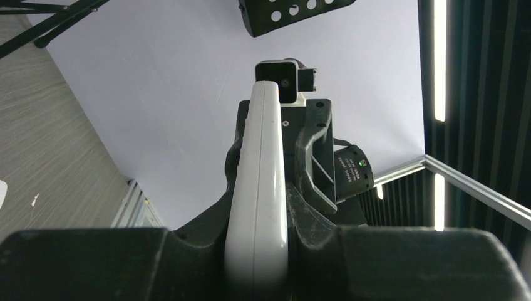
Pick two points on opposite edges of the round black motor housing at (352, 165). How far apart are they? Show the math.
Real size ~ 5.8 cm
Edges: (351, 144), (355, 194)
Size in the image = sqrt((355 - 351)**2 + (194 - 144)**2) = 50 px
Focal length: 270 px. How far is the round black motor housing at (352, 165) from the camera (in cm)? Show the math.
Distance = focal length * real size / size in the image = 270 * 5.8 / 50 = 31.3 cm
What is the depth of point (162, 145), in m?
0.76
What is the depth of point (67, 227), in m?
0.46
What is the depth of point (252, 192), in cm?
8.3
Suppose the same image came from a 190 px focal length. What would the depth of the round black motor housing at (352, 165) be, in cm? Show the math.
Distance = focal length * real size / size in the image = 190 * 5.8 / 50 = 22.0 cm
